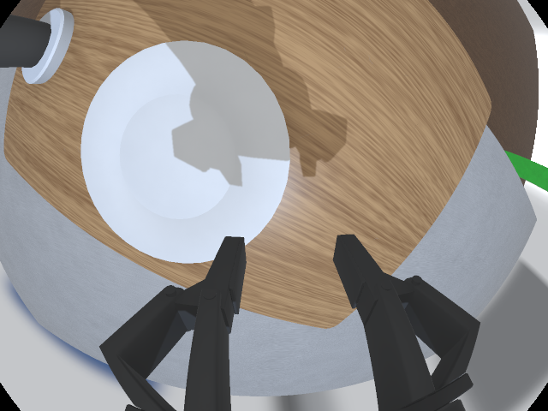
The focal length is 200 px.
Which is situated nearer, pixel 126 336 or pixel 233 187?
pixel 126 336

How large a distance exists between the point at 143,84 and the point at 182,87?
0.111 feet

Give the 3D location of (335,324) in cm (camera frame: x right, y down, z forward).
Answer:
(9.6, 18.6, 27.0)

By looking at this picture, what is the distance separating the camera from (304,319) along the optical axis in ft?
0.833

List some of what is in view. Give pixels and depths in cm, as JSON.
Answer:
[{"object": "plate", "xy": [185, 151], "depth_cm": 14.5}]

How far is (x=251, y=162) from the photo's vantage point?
0.491 ft

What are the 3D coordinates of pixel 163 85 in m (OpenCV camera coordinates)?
(-0.083, -0.091, 0.119)

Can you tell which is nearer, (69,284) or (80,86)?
(80,86)

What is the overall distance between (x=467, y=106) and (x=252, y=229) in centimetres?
29.5

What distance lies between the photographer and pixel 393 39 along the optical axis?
12.0 cm

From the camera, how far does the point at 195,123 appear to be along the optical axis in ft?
0.452

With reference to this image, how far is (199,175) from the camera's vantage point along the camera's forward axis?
155 millimetres

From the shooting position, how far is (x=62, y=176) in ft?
0.448

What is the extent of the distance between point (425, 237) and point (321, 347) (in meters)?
0.263

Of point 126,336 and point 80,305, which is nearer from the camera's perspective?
point 126,336

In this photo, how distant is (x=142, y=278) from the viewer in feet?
0.660

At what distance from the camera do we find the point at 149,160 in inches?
5.67

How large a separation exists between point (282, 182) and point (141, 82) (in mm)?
138
